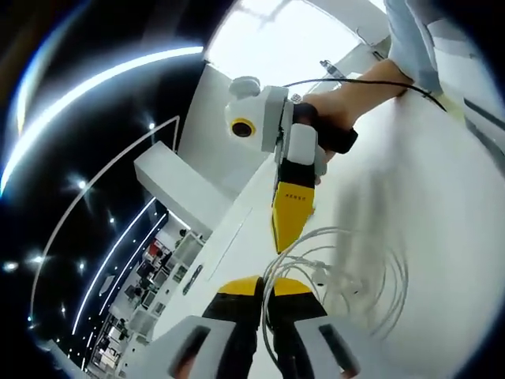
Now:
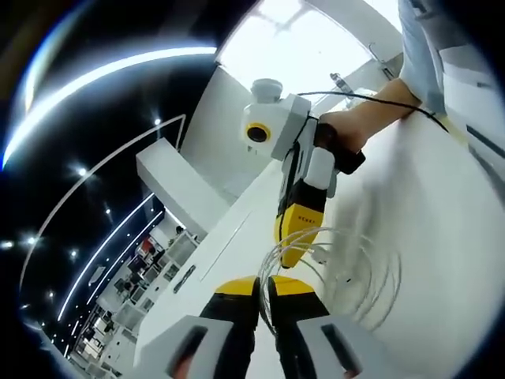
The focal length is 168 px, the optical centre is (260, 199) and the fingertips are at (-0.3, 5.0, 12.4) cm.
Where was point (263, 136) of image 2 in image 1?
[248, 130]
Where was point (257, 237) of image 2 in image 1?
[260, 231]
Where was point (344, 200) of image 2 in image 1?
[346, 193]
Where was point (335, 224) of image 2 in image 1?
[339, 222]
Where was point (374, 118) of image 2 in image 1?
[362, 97]
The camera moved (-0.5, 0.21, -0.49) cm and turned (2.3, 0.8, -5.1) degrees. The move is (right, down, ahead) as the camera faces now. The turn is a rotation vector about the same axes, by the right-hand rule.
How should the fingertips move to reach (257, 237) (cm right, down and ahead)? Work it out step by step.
Match in image 1: (260, 231)
Lens distortion: small
With the camera's turn undone = (260, 231) rotated by (-2.3, -0.8, 5.1) degrees = (254, 238)
Shift in x = 254 - 257 = -3 px, too small to triangulate
Depth: about 37.9 cm
Right of the camera = (x - centre x) * depth / focal length = (257 - 260) * 37.9 / 168 = -0.7 cm
Down from the camera = (y - centre y) * depth / focal length = (237 - 199) * 37.9 / 168 = 8.6 cm
Offset = (right, down, depth) - fingertips = (-0.7, 8.6, 37.9) - (-0.3, 5.0, 12.4) = (-0.4, 3.6, 25.5) cm
If I closed now, would that point be between the fingertips? no
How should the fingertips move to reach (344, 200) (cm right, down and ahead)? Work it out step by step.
Match in image 1: (346, 193)
Lens distortion: small
With the camera's turn undone = (346, 193) rotated by (-2.3, -0.8, 5.1) degrees = (343, 207)
Shift in y = 207 - 200 = 7 px, too small to triangulate
Depth: about 22.0 cm
Right of the camera: about 12.0 cm
Down from the camera: about 0.1 cm
Offset = (right, down, depth) - fingertips = (12.0, 0.1, 22.0) - (-0.3, 5.0, 12.4) = (12.3, -4.9, 9.6) cm
If I closed now, would that point be between the fingertips? no
